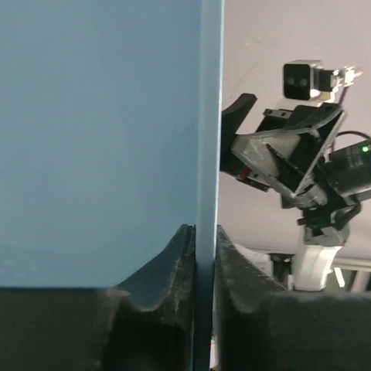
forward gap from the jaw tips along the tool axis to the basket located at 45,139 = 6.2 centimetres
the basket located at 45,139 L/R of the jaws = Left
